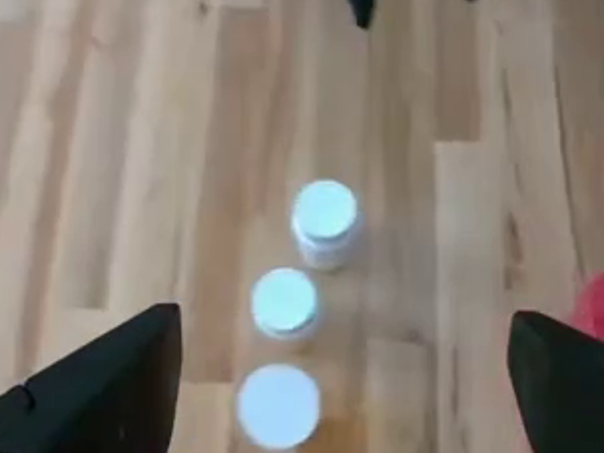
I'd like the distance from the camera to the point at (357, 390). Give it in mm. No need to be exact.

413

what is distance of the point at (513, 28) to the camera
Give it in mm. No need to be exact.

493

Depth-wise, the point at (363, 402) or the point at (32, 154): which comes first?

point at (363, 402)

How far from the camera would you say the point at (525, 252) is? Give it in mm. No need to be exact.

436

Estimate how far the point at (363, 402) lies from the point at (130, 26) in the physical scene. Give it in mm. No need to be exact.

340

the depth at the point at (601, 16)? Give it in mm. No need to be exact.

493

